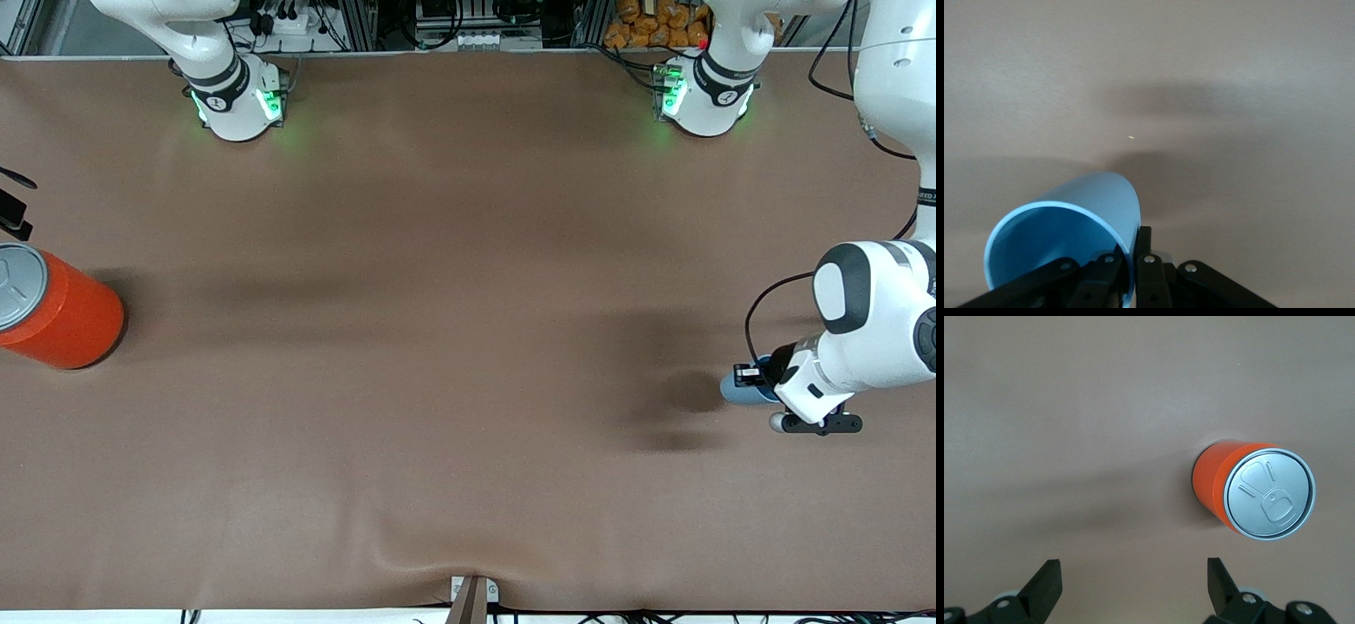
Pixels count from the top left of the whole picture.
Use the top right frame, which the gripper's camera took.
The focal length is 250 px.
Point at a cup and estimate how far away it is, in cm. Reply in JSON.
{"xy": [1066, 237], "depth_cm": 19.3}
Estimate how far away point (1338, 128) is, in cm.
28.7
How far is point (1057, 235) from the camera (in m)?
0.18
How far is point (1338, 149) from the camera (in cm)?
29.5
